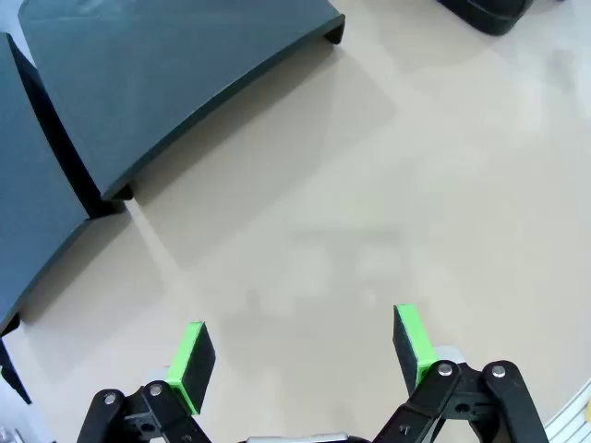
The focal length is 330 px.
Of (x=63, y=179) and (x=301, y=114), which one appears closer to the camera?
(x=63, y=179)

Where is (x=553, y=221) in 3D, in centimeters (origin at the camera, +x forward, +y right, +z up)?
(21.9, 21.3, 0.4)

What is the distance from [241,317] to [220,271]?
0.040 metres

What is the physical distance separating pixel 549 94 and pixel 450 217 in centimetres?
16.3

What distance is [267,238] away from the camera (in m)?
0.255

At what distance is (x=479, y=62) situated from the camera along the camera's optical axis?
9.48 inches

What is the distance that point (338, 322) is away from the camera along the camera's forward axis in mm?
240

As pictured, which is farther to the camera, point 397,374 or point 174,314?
point 174,314

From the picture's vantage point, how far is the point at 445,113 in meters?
0.242

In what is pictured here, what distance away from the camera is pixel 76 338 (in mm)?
276

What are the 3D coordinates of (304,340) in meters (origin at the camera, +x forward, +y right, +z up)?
(0.243, 0.007, -0.085)

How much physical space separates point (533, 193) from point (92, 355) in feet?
1.386

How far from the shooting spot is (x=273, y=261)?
252 mm

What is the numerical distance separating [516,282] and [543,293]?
29mm

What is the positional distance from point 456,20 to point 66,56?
342mm

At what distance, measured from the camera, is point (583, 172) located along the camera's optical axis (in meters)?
0.217

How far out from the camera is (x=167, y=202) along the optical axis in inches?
10.67

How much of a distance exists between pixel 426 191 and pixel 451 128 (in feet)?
0.188

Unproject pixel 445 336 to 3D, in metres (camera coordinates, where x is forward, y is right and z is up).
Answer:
(0.226, 0.113, -0.082)

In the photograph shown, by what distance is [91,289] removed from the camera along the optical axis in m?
0.277
